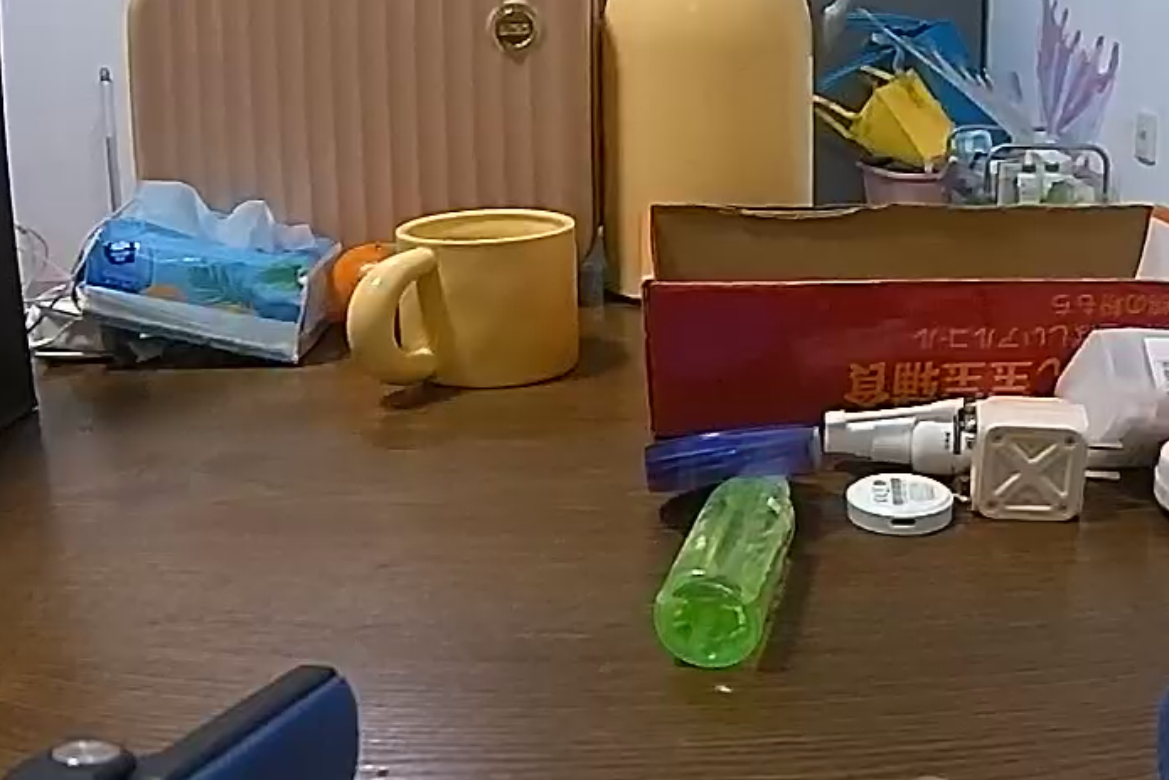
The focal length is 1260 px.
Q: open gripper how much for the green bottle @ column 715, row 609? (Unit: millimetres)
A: Roughly 32 millimetres.
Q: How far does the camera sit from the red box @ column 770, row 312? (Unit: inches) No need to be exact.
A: Approximately 21 inches.
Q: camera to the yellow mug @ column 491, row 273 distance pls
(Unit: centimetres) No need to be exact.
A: About 61 centimetres.
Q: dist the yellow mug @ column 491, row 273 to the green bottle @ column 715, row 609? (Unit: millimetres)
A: Around 300 millimetres, point to point.
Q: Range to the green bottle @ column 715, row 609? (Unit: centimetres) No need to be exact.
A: I'd say 36 centimetres.
